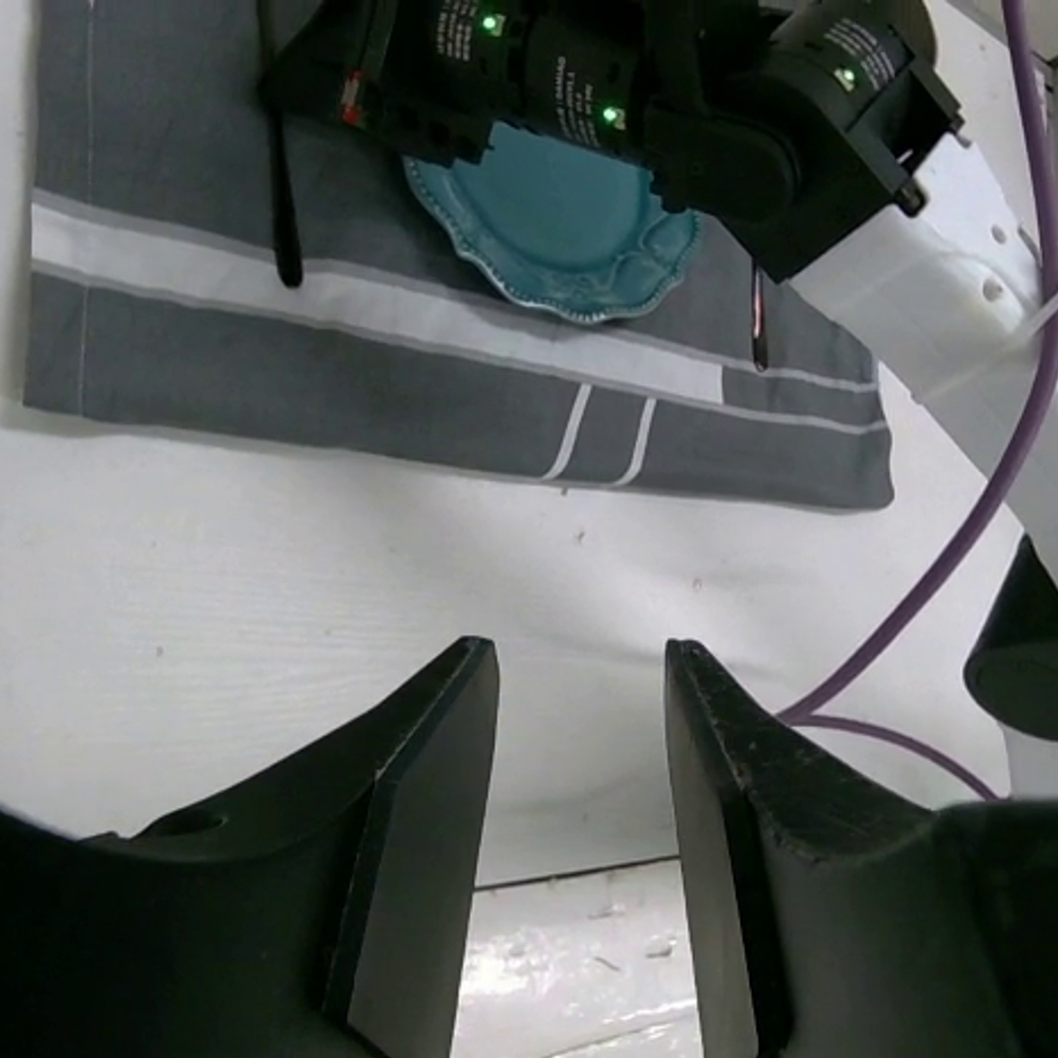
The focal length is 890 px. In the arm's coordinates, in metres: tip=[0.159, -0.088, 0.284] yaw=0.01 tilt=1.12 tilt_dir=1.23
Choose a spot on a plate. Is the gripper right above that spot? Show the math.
Plate: at (561, 225)
Spot straight below the gripper: (214, 661)
Offset right in the picture ≈ 0.168 m
Offset up in the picture ≈ 0.242 m
Picture right, in the arm's axes = (cos(yaw), sin(yaw)) = (cos(0.01), sin(0.01)) = (1.000, 0.010)
Picture up, in the arm's axes = (-sin(yaw), cos(yaw)) = (-0.010, 1.000)
Move = offset right × picture right + offset up × picture up = 0.168 × (1.000, 0.010) + 0.242 × (-0.010, 1.000) = (0.166, 0.244) m
New position = tip + move = (0.159, -0.088) + (0.166, 0.244) = (0.325, 0.156) m
Distance to move = √(0.166² + 0.244²) = 0.295 m
Lined up (within 0.02 m)? 0.295 ≥ 0.02, so no
